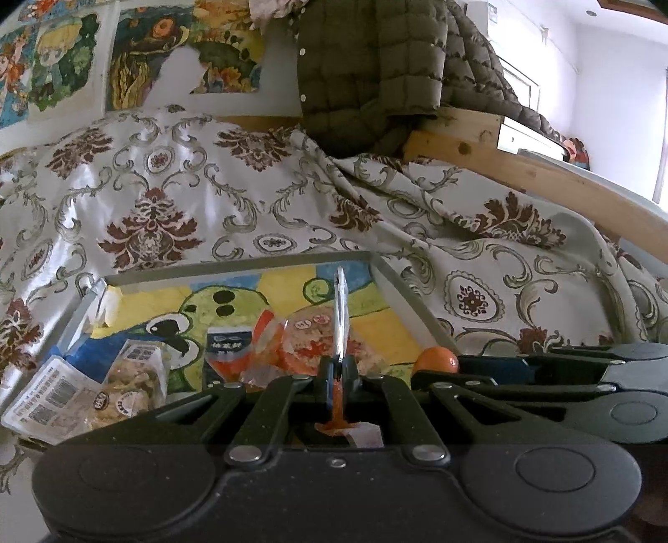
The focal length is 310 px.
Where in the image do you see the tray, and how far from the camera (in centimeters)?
[237,274], 36.4 centimeters

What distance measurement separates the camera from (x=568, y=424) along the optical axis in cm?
6.8

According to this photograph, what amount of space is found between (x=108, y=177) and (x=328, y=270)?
433mm

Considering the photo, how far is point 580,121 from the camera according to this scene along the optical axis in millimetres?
1782

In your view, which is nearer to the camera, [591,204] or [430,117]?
[591,204]

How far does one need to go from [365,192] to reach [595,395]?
54.8 centimetres

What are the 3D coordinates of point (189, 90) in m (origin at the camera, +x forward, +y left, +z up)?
(0.773, 0.479, 0.641)

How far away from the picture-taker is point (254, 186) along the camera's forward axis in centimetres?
53.0

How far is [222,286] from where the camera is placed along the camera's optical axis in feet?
1.154

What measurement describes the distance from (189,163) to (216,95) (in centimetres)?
52.8

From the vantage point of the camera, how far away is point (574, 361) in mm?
130

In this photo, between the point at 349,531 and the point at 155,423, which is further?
the point at 155,423

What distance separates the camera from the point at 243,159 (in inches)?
21.51

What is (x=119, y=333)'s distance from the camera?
0.273m

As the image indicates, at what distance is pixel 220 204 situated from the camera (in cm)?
49.5

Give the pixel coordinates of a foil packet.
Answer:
[340,317]

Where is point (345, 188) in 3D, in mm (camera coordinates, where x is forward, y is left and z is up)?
(585, -13, 195)

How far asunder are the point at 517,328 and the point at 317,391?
0.856ft

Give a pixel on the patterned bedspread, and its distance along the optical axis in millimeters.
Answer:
(188, 188), 483 millimeters
